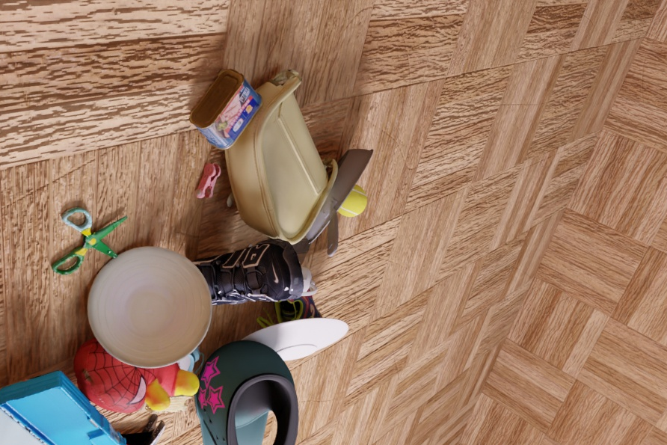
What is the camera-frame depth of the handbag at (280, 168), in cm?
107.1
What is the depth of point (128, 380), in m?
1.009
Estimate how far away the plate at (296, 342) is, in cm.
135.8
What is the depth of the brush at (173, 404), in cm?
123.8
